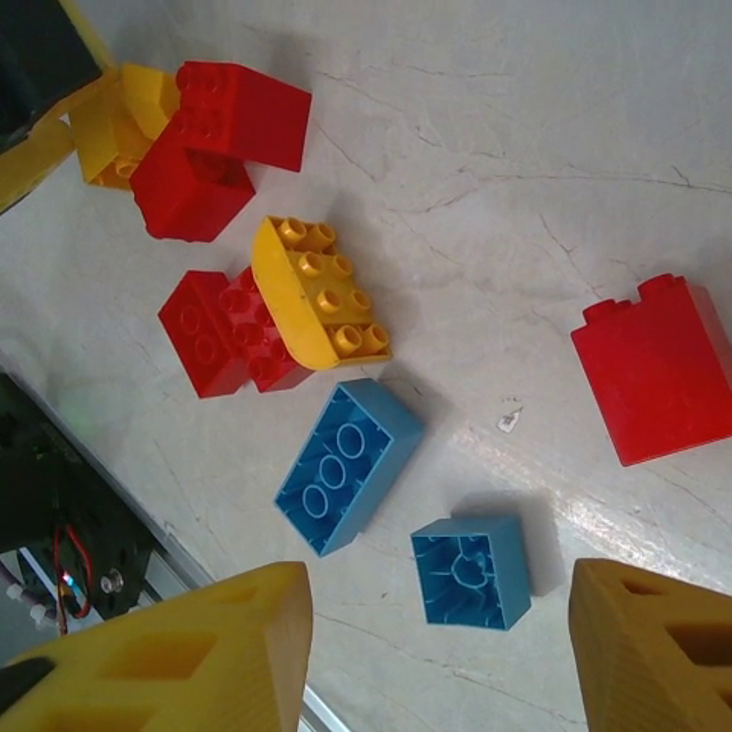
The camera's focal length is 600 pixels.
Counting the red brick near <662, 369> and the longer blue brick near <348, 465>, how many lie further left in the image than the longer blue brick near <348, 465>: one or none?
none
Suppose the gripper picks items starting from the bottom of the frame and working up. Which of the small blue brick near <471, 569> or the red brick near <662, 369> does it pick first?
the small blue brick
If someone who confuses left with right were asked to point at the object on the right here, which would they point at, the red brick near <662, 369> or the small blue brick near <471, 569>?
the small blue brick
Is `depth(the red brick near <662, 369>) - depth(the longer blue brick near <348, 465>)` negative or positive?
negative
